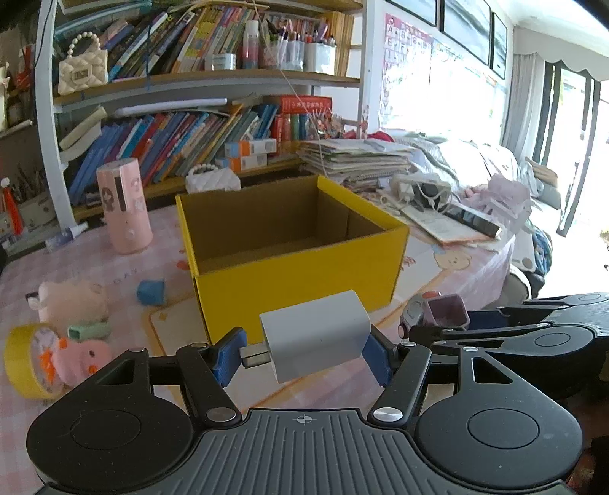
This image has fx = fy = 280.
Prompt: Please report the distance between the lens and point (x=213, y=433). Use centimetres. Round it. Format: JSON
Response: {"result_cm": 5}

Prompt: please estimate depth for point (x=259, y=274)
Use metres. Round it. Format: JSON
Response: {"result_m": 0.24}

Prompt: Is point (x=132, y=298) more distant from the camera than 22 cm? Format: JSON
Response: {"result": true}

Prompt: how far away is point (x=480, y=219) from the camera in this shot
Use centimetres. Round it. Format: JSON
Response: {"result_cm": 61}

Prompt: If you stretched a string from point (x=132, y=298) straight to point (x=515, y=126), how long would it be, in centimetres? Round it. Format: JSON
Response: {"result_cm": 396}

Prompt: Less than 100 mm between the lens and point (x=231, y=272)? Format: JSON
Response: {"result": false}

